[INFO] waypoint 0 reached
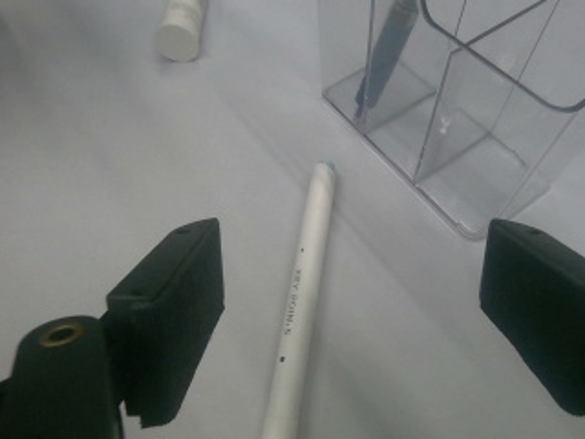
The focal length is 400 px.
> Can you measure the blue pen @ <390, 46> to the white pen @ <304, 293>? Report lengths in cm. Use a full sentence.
A string stretched from the blue pen @ <390, 46> to the white pen @ <304, 293> would measure 10.7 centimetres.
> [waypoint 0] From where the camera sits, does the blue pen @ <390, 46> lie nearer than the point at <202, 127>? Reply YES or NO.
YES.
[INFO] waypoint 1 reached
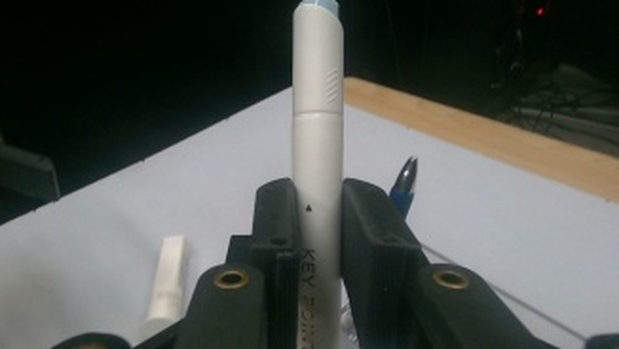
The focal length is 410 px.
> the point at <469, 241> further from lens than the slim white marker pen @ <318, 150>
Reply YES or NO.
YES.
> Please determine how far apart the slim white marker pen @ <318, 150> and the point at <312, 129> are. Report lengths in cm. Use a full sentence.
The estimated distance from the point at <312, 129> to the slim white marker pen @ <318, 150> is 0.4 centimetres.
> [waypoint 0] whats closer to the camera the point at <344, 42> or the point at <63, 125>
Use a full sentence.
Measured from the camera, the closer of the point at <344, 42> and the point at <63, 125> is the point at <344, 42>.
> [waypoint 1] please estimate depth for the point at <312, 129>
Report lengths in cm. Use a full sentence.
The camera is separated from the point at <312, 129> by 8.4 centimetres.
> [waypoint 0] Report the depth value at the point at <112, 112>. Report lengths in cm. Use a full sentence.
In camera coordinates, the point at <112, 112> has a depth of 24.5 centimetres.
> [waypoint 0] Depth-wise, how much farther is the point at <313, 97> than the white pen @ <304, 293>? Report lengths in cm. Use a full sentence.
The depth of the point at <313, 97> exceeds that of the white pen @ <304, 293> by 7.3 centimetres.
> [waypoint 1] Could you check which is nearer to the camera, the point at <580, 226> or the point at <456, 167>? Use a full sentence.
When the point at <580, 226> and the point at <456, 167> are compared by distance to the camera, the closer is the point at <580, 226>.
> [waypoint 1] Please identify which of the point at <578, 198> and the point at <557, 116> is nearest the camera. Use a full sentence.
Comparing how far the point at <578, 198> and the point at <557, 116> are from the camera, the nearer is the point at <578, 198>.
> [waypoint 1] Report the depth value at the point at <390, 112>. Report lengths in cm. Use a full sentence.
The distance from the camera to the point at <390, 112> comes out to 54.9 centimetres.
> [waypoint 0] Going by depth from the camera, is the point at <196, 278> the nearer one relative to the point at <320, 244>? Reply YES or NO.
YES.
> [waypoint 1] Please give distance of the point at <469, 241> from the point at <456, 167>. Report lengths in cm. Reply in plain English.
Straight-line distance, the point at <469, 241> to the point at <456, 167>: 10.0 centimetres.
